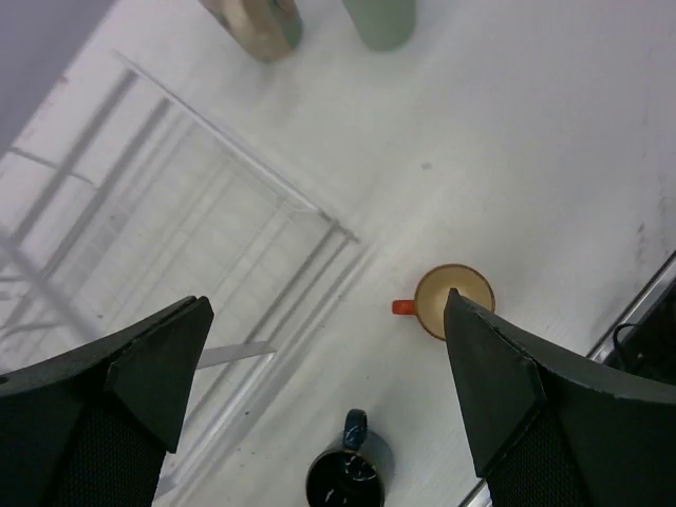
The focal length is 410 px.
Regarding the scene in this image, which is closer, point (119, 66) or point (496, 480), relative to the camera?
point (496, 480)

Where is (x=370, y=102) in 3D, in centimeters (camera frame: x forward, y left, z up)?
(42.6, -2.6, 15.9)

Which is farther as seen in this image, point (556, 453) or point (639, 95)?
point (639, 95)

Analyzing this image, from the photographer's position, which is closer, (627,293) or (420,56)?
(627,293)

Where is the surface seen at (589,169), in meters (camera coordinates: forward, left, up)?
(0.368, -0.221, 0.079)

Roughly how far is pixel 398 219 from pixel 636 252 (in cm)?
20.9

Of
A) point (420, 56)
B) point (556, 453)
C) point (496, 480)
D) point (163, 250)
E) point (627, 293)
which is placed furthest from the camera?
point (163, 250)

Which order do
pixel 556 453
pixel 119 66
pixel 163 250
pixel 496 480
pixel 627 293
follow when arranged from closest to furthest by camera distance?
pixel 556 453 < pixel 496 480 < pixel 627 293 < pixel 163 250 < pixel 119 66

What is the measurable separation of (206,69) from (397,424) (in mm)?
442

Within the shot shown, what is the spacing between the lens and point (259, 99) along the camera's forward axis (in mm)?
458

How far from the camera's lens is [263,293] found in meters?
0.430

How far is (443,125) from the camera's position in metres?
0.405

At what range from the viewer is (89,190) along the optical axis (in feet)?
1.640

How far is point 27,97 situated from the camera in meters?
0.552

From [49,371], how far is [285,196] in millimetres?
366

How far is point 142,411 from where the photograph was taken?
3.93 inches

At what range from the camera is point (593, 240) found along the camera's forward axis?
361mm

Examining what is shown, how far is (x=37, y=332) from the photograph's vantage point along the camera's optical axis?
0.498 m

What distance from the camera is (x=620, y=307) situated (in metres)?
0.349

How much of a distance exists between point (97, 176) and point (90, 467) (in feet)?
1.658

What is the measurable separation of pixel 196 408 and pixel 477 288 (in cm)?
31.3

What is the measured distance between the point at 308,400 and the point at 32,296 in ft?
1.241

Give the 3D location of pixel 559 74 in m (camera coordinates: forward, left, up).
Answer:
(0.383, -0.202, 0.172)
